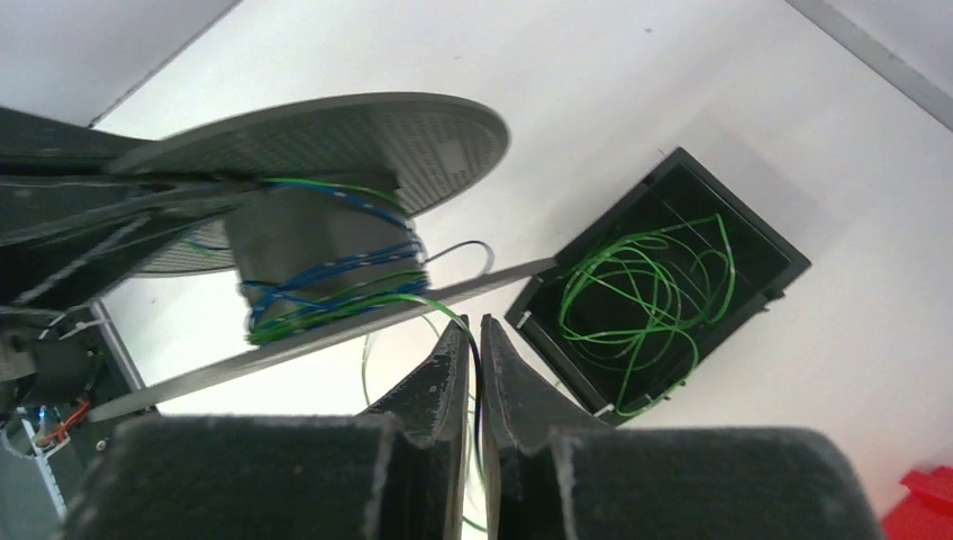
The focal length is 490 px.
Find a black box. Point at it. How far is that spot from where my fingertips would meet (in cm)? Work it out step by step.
Where the fingertips would meet: at (475, 325), depth ≈ 14.9 cm
Black box: at (689, 230), depth ≈ 40.6 cm
Forward = object depth - fingertip depth = 40.6 - 14.9 = 25.7 cm
Right of the fingertips ≈ 17.7 cm
Down from the fingertips ≈ -5.1 cm
Distance = √(forward² + right² + down²) = √(25.7² + 17.7² + (-5.1)²) = 31.6 cm
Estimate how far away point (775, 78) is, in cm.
42.5
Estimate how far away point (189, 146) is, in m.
0.14
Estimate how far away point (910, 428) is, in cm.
35.7
